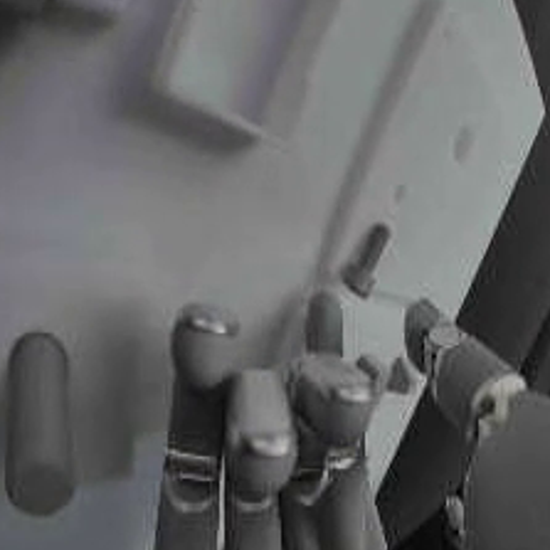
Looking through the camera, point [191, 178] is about eleven centimetres away.
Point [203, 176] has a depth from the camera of eleven centimetres.
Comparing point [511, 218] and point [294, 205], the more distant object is point [511, 218].
